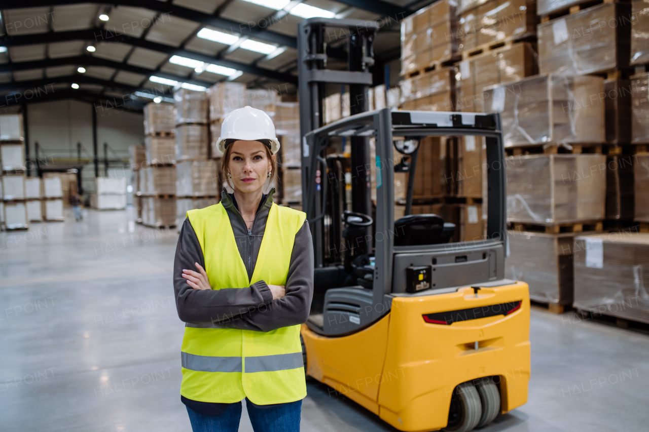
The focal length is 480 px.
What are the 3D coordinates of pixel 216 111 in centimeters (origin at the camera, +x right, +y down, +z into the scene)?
(-251, -243, 1116)

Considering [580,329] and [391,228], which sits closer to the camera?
[391,228]

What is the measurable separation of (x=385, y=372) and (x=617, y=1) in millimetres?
4433

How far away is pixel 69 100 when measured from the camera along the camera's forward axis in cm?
3047

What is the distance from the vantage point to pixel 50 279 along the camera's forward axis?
7.43 m

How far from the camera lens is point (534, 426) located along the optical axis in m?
2.76

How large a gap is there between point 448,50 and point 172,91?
22298mm

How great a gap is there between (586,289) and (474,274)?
264 cm

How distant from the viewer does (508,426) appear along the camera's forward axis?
277 cm

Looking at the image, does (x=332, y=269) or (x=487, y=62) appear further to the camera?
(x=487, y=62)

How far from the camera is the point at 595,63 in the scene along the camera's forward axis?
192 inches

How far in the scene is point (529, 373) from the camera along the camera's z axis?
8.96 ft

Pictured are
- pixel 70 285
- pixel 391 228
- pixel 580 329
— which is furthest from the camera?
pixel 70 285

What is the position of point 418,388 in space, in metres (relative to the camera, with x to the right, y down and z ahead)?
(0.46, 0.86, 2.38)

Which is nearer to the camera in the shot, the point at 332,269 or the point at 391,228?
the point at 391,228

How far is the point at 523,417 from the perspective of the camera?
2867 mm

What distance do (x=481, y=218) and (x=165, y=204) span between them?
11197mm

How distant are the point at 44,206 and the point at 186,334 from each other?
22.4 m

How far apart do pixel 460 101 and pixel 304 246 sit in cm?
535

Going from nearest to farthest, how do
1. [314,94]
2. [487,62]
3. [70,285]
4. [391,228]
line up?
[391,228] < [314,94] < [487,62] < [70,285]

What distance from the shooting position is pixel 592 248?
461 centimetres

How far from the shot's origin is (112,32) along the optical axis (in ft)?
53.9

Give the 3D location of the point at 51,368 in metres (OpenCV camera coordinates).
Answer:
(-2.21, 1.24, 3.89)
